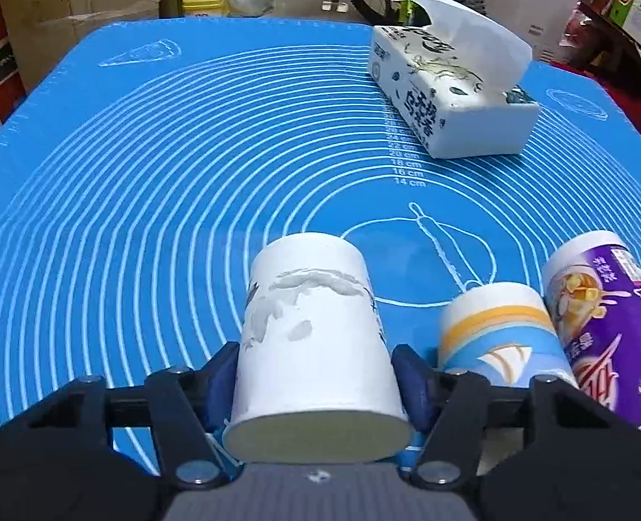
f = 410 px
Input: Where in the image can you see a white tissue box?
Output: <452, 97>
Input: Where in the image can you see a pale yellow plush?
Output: I don't see the pale yellow plush anywhere in the frame.
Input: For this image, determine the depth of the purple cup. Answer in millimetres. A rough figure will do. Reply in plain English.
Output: Somewhere near 135 millimetres.
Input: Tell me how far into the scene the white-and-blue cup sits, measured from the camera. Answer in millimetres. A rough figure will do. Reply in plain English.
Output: Approximately 144 millimetres.
